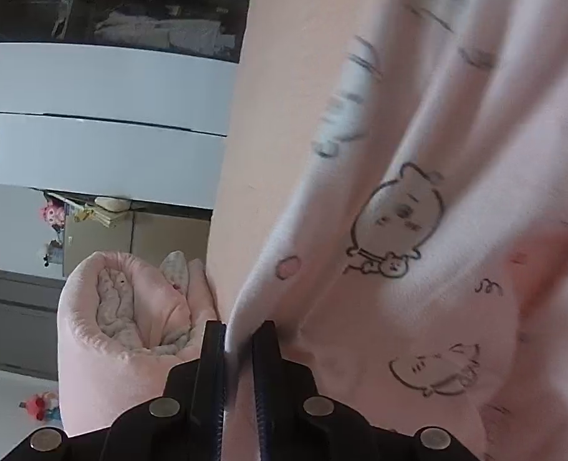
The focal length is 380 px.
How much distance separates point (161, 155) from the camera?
1679 mm

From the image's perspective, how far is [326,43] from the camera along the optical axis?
1.455ft

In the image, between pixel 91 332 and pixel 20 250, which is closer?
pixel 91 332

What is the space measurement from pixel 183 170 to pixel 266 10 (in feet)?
3.453

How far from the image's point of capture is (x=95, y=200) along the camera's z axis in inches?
64.27

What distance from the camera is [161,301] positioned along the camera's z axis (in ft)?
2.875

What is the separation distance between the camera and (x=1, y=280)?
1.817 m

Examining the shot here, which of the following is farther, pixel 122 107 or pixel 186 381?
pixel 122 107

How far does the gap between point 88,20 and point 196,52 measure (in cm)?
60.0

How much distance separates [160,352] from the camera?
741 millimetres

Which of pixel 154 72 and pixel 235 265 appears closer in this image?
pixel 235 265

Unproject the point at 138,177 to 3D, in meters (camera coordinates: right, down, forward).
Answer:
(-0.687, -0.251, 1.671)

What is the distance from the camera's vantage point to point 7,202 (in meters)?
1.711

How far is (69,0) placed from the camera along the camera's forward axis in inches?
56.13

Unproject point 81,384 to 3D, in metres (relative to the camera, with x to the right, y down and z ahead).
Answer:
(-0.399, 0.316, 0.630)

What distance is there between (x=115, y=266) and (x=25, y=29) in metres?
1.471

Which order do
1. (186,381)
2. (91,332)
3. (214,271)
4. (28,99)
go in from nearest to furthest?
(186,381) → (91,332) → (214,271) → (28,99)

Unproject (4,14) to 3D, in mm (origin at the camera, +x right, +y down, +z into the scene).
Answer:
(-1429, -1161, 1314)

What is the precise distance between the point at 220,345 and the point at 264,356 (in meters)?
0.015

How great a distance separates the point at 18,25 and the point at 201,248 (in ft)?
5.161

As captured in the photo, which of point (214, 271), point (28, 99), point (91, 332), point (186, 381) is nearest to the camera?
point (186, 381)

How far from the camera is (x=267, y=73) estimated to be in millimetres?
726

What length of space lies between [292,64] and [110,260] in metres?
0.763
